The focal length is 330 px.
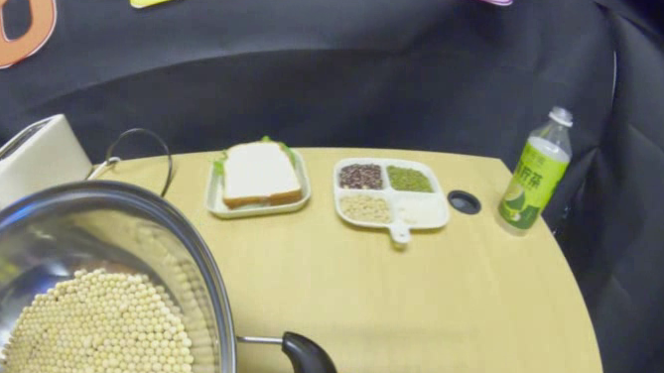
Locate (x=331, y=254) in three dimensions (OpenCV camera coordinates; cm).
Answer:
(0.0, 9.3, 38.2)

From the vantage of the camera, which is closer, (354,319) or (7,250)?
(7,250)

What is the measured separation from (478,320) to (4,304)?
471 mm

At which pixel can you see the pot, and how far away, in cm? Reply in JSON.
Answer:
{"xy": [26, 259], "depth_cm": 15.9}

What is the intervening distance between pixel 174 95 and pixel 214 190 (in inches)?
11.85

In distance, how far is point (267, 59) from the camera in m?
0.58

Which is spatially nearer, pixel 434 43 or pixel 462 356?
pixel 462 356

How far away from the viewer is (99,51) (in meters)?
0.48

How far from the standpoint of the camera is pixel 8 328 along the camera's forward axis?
0.13m

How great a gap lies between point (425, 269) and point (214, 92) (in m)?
0.54

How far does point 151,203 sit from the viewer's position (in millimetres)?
161

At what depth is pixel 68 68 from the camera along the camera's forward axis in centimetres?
48.2

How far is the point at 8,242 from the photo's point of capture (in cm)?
14.7

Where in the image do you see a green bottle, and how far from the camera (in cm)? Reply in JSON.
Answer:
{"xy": [531, 175], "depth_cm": 36.2}

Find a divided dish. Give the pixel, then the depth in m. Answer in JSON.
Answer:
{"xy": [387, 194], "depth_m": 0.453}

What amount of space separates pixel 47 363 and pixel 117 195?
154 mm

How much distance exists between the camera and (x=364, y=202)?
445 millimetres

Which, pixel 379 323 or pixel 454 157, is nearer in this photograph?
pixel 379 323

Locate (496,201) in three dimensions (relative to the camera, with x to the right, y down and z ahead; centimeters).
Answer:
(27.5, 1.2, 48.4)

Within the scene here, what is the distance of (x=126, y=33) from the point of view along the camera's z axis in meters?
0.48

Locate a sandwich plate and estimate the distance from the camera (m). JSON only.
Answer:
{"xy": [257, 180], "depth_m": 0.441}
